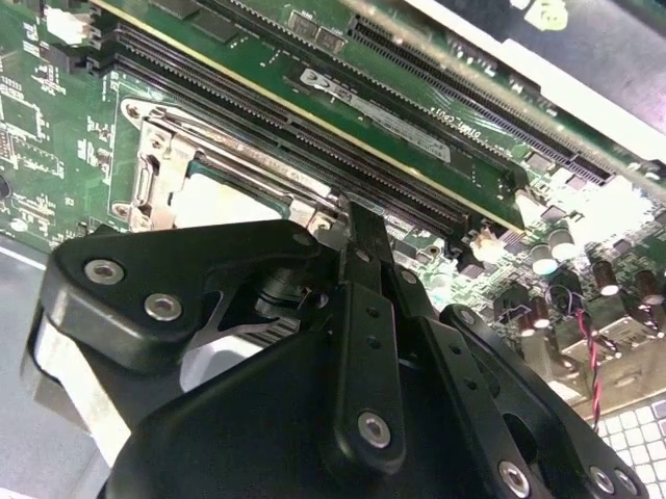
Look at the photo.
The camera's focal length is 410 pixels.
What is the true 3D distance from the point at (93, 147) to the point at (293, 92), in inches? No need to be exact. 4in
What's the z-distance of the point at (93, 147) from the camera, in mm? Its depth is about 168mm.
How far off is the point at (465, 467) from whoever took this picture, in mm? Around 67mm.
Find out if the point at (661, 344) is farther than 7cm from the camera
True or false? True.
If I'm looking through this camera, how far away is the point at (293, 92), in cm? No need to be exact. The point at (293, 92) sits about 11cm away.
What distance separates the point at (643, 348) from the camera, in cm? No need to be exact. It's about 16cm away.
